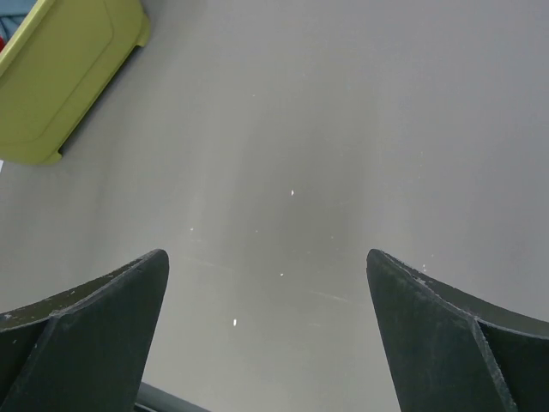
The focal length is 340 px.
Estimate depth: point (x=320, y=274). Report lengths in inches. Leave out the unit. 16.4
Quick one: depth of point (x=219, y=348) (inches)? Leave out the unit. 17.4
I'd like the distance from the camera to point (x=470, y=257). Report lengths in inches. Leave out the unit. 14.4
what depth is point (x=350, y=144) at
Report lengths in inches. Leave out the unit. 16.8
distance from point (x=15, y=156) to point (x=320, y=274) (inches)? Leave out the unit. 20.0
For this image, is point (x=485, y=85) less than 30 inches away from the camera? Yep.
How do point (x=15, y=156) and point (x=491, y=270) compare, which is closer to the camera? point (x=491, y=270)
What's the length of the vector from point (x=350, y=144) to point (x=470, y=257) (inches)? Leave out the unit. 7.5
